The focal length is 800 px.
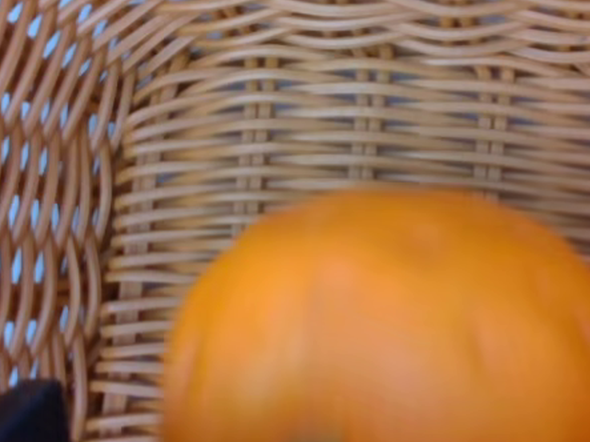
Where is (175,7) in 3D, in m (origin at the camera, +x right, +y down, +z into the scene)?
(-0.025, -0.045, 0.172)

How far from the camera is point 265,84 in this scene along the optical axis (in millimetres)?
184

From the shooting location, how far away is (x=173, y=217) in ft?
0.610

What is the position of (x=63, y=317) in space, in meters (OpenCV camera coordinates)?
(-0.051, 0.021, 0.180)

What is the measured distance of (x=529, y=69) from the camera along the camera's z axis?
0.554 feet

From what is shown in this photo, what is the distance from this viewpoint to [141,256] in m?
0.186

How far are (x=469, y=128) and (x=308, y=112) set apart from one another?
1.42 inches

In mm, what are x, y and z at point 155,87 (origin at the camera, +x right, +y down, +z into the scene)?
(-32, -31, 187)

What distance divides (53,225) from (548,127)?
0.108 meters

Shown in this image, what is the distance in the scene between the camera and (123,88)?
18.6 cm

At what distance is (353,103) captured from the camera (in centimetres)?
17.7

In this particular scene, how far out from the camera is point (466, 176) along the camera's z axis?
171 millimetres

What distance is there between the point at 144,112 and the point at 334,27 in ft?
0.160

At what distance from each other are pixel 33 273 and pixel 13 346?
0.60 inches

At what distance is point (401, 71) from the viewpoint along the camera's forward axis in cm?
17.4

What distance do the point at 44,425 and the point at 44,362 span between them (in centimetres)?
6.4

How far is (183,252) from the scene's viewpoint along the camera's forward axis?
0.184 meters
